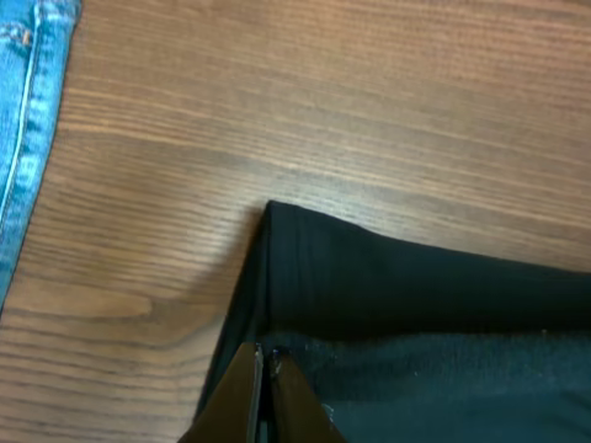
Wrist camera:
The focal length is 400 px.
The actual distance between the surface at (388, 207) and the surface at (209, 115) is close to 12.2 centimetres.
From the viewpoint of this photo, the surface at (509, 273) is 25.7 centimetres away.
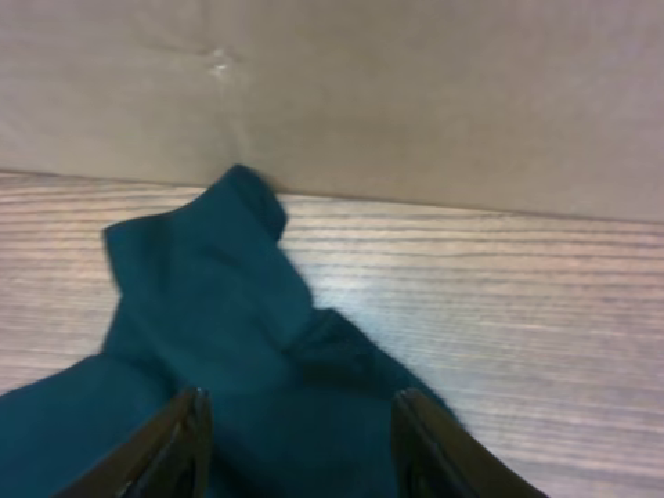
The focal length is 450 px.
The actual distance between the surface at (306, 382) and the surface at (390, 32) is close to 20.4 centimetres.
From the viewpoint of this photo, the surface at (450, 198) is 32.2 centimetres away.
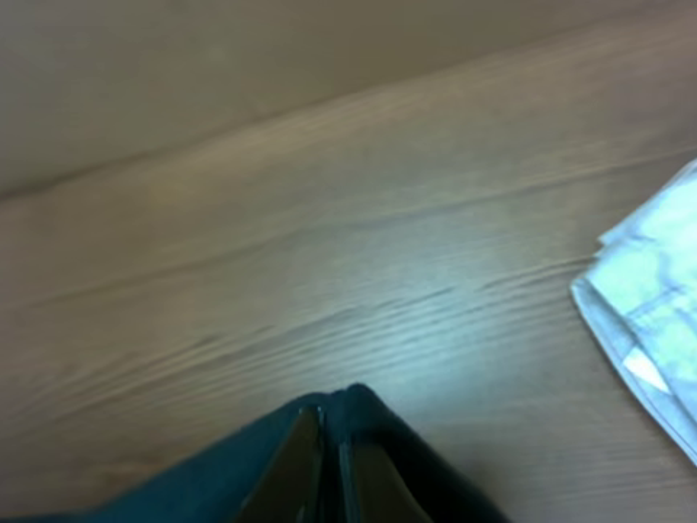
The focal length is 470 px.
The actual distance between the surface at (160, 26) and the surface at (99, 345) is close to 36.5 centimetres.
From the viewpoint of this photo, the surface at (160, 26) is 41.8 centimetres away.
